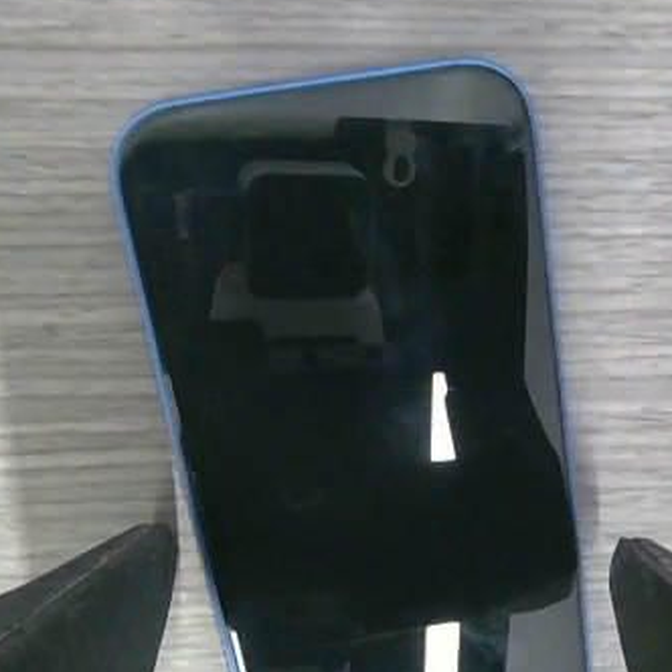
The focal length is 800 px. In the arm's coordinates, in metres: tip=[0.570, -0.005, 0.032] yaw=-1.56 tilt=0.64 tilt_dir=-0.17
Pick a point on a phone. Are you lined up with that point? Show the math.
Phone: pixel (332, 237)
Spot straight below the gripper: (383, 538)
Error right in the image ≈ -0.009 m
Error up in the image ≈ 0.057 m
Image right, in the arm's axes = (cos(yaw), sin(yaw)) = (cos(-1.56), sin(-1.56)) = (0.011, -1.000)
Image up, in the arm's axes = (-sin(yaw), cos(yaw)) = (1.000, 0.011)
Move = error right × image right + error up × image up = -0.009 × (0.011, -1.000) + 0.057 × (1.000, 0.011) = (0.057, 0.010) m
Target = tip + move = (0.570, -0.005) + (0.057, 0.010) = (0.627, 0.005) m
Length of the move = √(0.057² + 0.010²) = 0.058 m
Lined up (within 0.02 m)? 0.058 ≥ 0.02, so no
